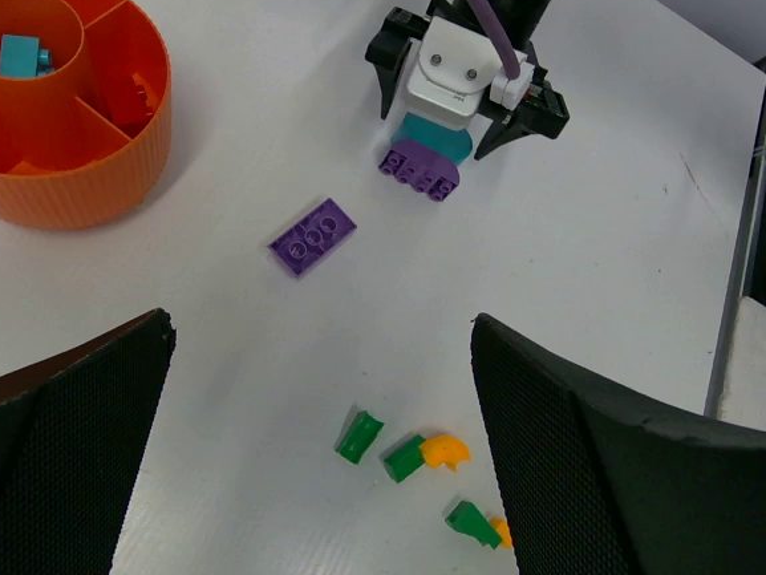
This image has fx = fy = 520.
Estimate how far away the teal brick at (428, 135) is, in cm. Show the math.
Actual size ~ 6.4 cm
Edge pixels: (399, 125), (471, 151)
Apparent size = sqrt((471 - 399)**2 + (151 - 125)**2) = 77 px
Depth = focal length * actual size / apparent size = 520 * 6.4 / 77 = 43.2 cm
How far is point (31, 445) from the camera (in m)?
0.083
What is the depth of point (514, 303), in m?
0.432
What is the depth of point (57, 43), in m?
0.303
